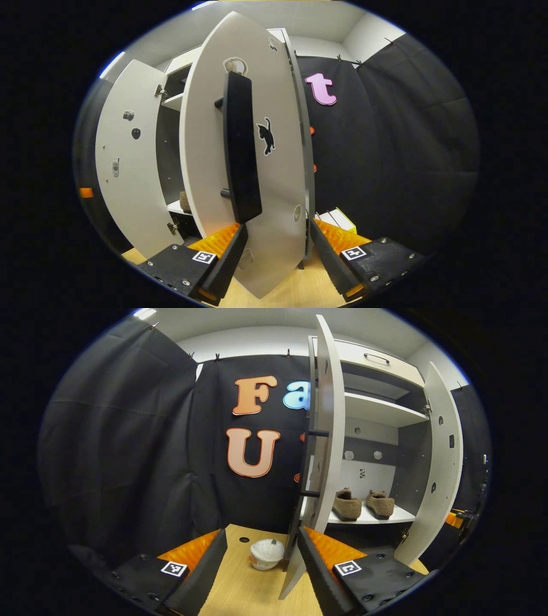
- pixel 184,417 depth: 82.2cm
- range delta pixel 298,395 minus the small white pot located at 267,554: 42.6cm
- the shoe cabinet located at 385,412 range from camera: 50.6cm
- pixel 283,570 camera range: 50.9cm
